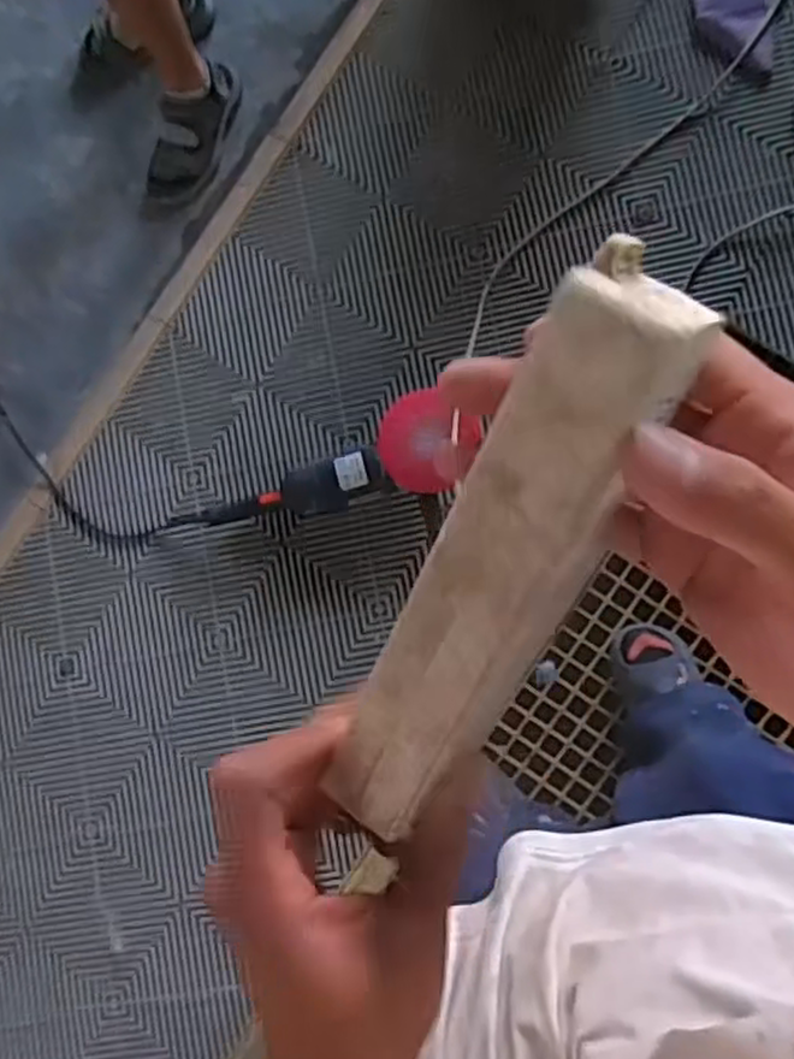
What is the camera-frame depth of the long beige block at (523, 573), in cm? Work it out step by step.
Edges: (656, 278), (373, 830)
Actual span across the line of sight ≈ 17.8 cm
Span in pixels = √((656 − 373)² + (830 − 278)²) = 620 px
Focal length ≈ 850 px
Distance = focal length × actual span ÷ span in pixels = 850 × 17.8 ÷ 620 = 24.4 cm
